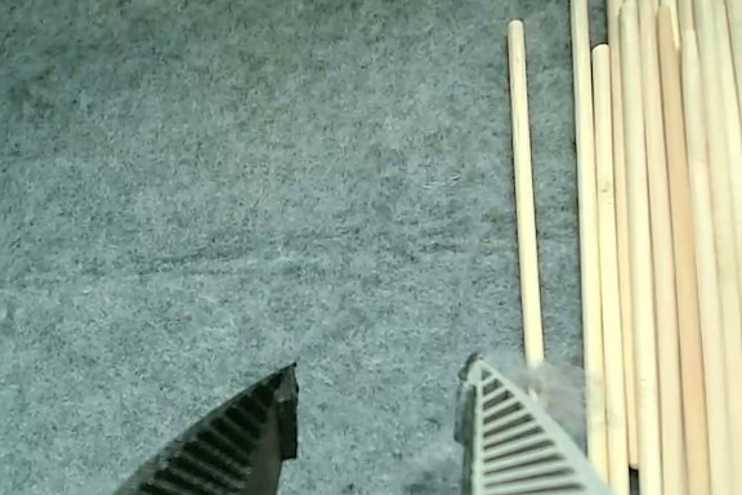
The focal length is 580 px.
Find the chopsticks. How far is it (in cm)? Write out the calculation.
Location: (523, 191)
Endpoints: (513, 21), (535, 362)
Span in the image = sqrt((535 - 513)**2 + (362 - 21)**2) = 342 px
Real span ~ 12.3 cm
Depth = focal length * real span / span in the image = 580 * 12.3 / 342 = 20.9 cm
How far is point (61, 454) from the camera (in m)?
0.23
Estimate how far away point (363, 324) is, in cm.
20.8
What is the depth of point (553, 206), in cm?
19.9
